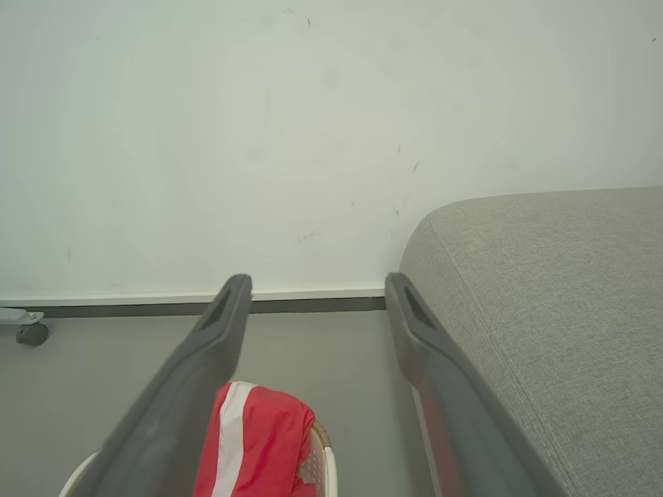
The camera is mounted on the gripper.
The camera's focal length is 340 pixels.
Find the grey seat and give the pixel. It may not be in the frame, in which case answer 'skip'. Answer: (605,310)
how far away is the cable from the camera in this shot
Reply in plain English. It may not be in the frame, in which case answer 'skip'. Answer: skip
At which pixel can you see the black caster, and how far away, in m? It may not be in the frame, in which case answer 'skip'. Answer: (32,335), 0.75 m
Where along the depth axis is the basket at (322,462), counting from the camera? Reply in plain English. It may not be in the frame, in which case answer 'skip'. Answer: It's 0.38 m away.
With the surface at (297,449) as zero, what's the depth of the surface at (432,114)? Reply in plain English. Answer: The surface at (432,114) is 0.19 m farther back.
